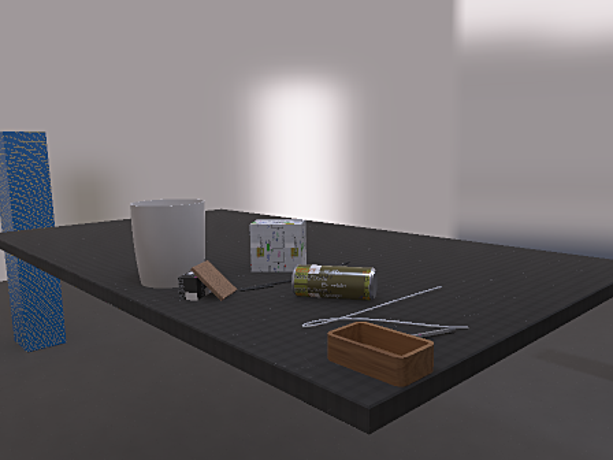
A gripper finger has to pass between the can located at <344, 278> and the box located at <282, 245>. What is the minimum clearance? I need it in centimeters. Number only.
14.4

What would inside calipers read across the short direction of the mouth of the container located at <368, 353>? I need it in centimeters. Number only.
5.4

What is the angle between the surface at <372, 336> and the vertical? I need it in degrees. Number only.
0

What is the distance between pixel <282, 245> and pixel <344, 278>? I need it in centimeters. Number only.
24.6

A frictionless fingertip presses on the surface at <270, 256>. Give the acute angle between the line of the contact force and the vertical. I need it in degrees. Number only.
90

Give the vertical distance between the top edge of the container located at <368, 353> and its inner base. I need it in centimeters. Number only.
2.6

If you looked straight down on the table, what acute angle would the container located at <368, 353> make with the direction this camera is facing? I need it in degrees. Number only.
43

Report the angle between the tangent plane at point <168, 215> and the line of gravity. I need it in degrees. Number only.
1

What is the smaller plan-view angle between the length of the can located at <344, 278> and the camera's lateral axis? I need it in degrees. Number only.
17

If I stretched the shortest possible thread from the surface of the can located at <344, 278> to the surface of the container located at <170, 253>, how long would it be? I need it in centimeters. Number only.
20.3

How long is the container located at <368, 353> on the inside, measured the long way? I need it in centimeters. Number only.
10.2

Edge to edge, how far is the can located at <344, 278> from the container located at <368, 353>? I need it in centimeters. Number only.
17.6

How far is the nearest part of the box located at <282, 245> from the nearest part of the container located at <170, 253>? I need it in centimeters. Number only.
8.9

